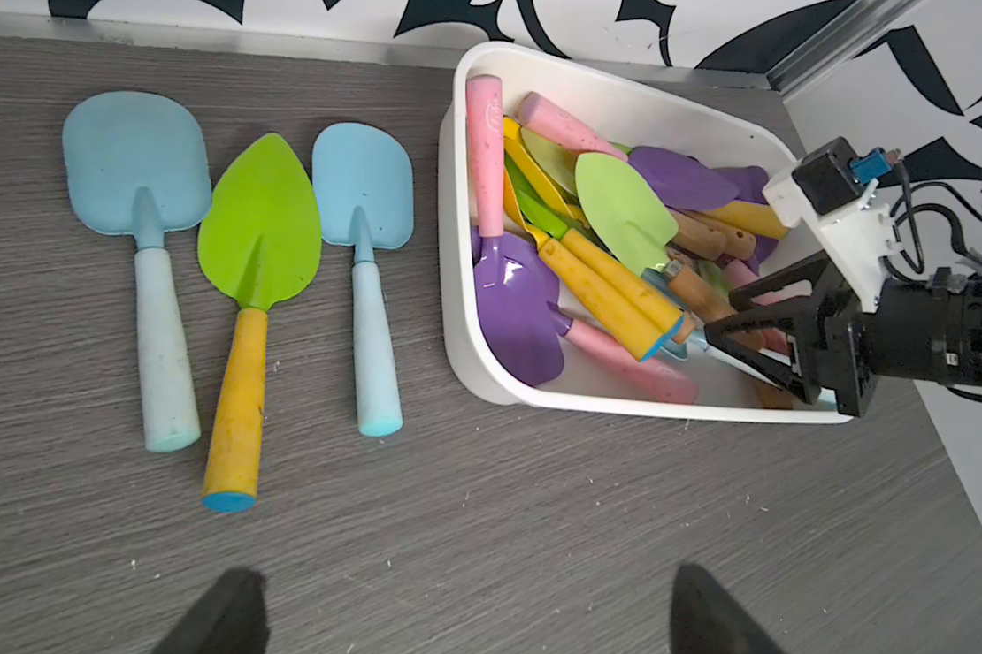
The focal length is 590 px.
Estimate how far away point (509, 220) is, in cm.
42.5
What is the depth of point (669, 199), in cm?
49.7
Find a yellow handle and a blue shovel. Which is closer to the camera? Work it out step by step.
Yellow handle: pixel (233, 456), depth ≈ 29.2 cm
Blue shovel: pixel (133, 143), depth ≈ 35.0 cm
Comparison: 29.2 < 35.0
Answer: yellow handle
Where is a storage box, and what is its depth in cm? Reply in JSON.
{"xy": [628, 110], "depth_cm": 49.6}
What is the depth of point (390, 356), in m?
0.363
